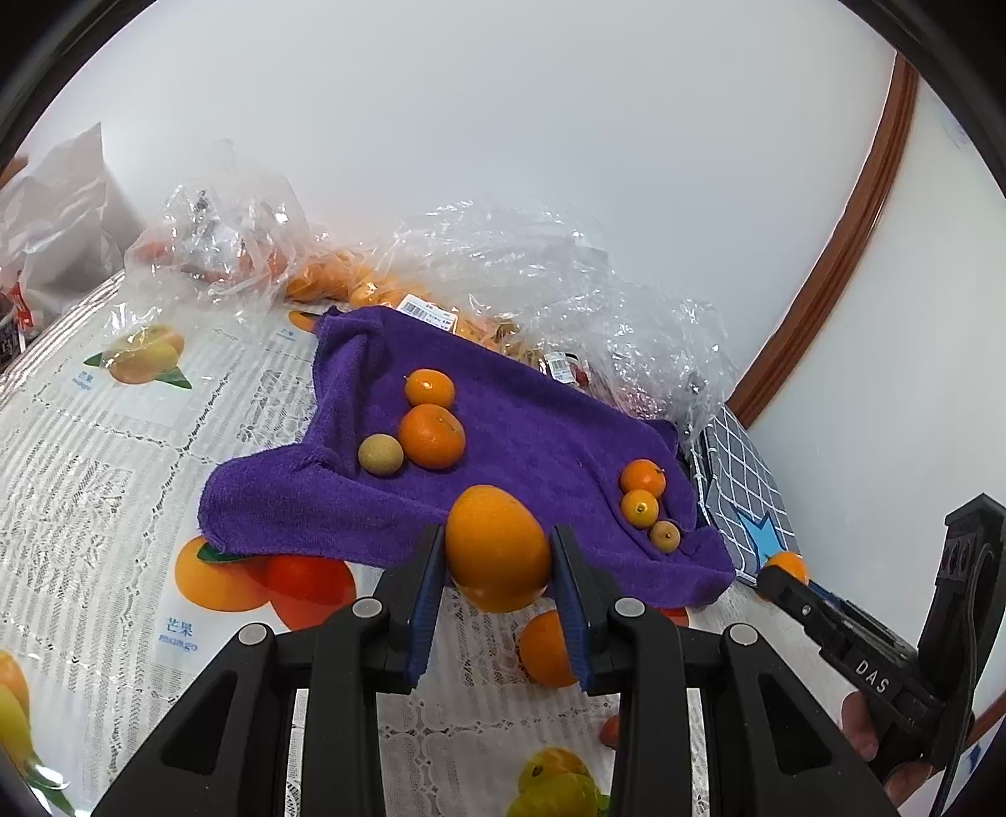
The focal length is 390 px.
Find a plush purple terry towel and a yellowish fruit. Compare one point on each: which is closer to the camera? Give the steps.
Plush purple terry towel: at (542, 440), depth ≈ 33.9 cm
Yellowish fruit: at (378, 455), depth ≈ 20.4 cm
Depths: 20.4 < 33.9
Closer to the camera: yellowish fruit
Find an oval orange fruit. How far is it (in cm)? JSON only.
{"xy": [539, 645], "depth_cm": 15.8}
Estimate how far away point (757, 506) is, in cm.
45.0
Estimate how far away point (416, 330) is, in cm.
32.0
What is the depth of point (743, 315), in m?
0.59
